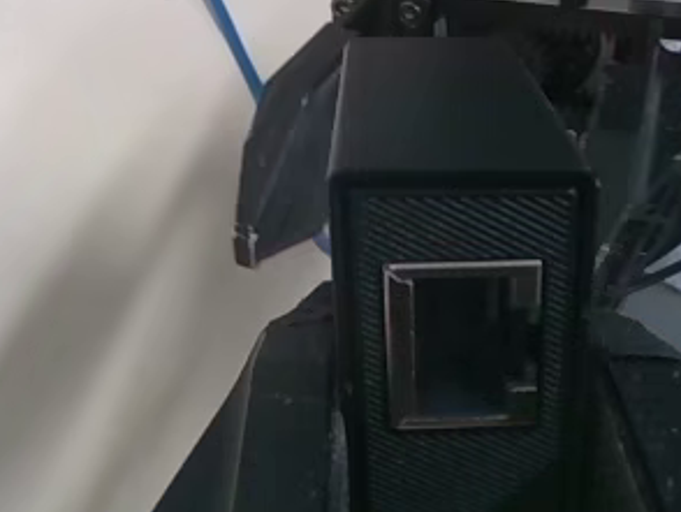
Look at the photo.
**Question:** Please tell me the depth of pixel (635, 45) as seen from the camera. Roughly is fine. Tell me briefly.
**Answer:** Looks like 154 mm.

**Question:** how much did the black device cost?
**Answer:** can't tell from the photo.

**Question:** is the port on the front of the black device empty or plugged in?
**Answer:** it looks empty, with nothing plugged into it.

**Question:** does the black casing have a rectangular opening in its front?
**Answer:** yes, there's a rectangular opening with a shiny metal rim.

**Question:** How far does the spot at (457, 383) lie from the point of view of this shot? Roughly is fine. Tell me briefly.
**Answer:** The spot at (457, 383) sits about 77 mm away.

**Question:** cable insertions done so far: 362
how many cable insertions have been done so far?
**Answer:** 362 cable insertions have been done so far.

